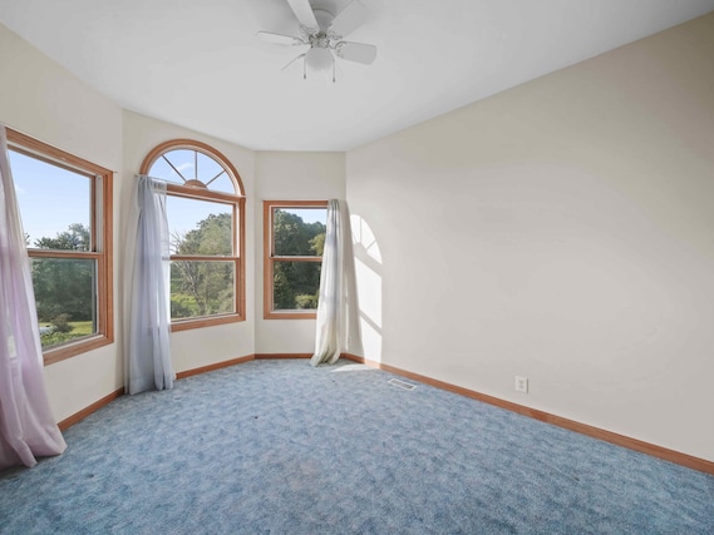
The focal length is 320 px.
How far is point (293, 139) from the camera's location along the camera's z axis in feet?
12.4

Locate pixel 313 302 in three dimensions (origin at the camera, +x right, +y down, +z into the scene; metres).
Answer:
(-0.62, 0.48, 4.33)

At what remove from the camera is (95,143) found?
8.69 feet

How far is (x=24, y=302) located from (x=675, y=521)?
12.5 feet

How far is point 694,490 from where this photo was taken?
1858 millimetres

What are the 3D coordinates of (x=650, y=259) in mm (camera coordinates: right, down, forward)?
(1917, -50, 2194)

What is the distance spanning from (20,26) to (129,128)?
111cm

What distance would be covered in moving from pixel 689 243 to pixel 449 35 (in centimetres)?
199

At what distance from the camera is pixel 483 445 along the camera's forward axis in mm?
2256

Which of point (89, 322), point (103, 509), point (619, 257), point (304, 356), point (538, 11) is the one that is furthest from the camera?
point (304, 356)

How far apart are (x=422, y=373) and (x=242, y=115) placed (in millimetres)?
3256

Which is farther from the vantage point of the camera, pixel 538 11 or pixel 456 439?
pixel 456 439

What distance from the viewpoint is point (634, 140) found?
2244 millimetres

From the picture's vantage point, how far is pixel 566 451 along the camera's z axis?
2200mm

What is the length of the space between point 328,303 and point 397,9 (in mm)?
2939

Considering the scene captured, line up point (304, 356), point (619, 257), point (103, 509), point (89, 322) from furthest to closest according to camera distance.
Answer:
point (304, 356), point (89, 322), point (619, 257), point (103, 509)

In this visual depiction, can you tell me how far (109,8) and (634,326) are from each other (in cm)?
385

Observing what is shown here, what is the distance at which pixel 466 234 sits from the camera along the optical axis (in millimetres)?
3116

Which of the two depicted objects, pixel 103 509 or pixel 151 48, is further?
pixel 151 48

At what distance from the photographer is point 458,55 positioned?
232cm

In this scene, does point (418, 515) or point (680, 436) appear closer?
point (418, 515)

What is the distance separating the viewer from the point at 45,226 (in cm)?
234

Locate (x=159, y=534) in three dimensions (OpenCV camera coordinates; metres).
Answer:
(-0.92, 1.25, 1.44)
